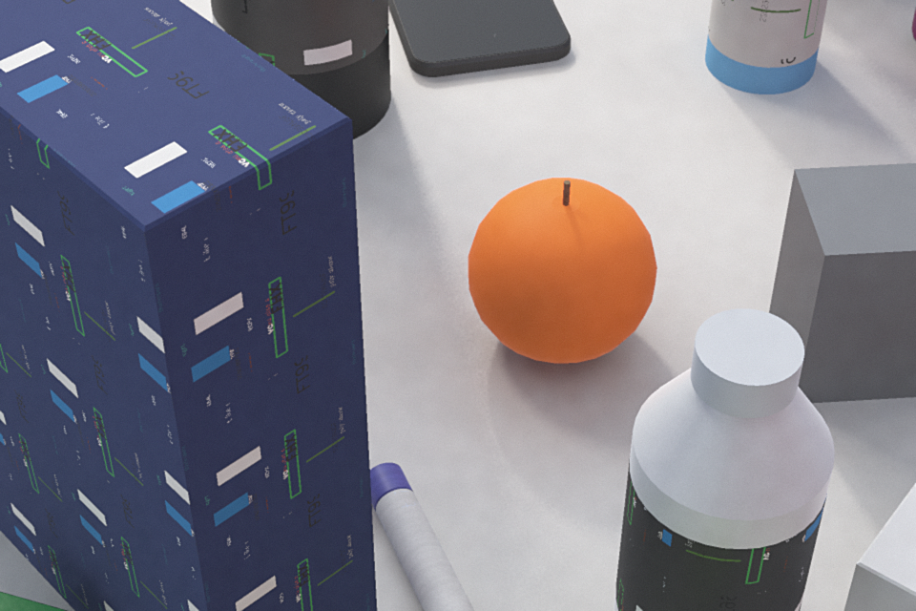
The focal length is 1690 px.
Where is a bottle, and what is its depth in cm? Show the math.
Pixel: (726, 476)
Endpoints: (630, 454), (831, 475)
Apparent span = sqrt((831 - 630)**2 + (475 - 454)**2) = 202 px
True span ~ 5.7 cm
Depth = focal length * true span / apparent span = 1690 * 5.7 / 202 = 47.7 cm
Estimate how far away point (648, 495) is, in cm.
48.8
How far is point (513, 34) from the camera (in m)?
0.786
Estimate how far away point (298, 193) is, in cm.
38.8
